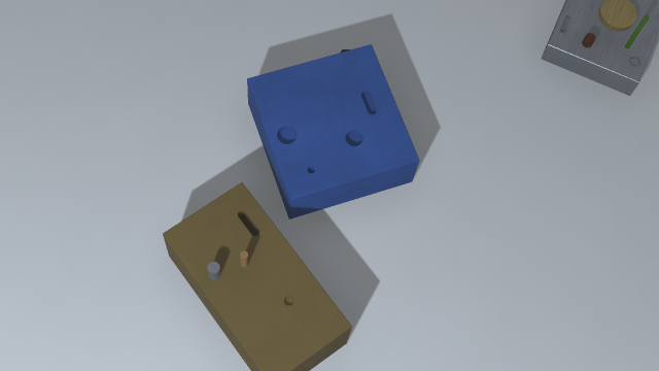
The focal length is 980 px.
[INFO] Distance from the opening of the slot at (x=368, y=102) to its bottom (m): 0.006m
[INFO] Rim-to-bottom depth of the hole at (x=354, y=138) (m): 0.007m
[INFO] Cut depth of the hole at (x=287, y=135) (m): 0.006m
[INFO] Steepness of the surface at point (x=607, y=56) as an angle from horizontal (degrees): 0°
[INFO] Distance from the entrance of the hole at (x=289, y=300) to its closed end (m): 0.004m
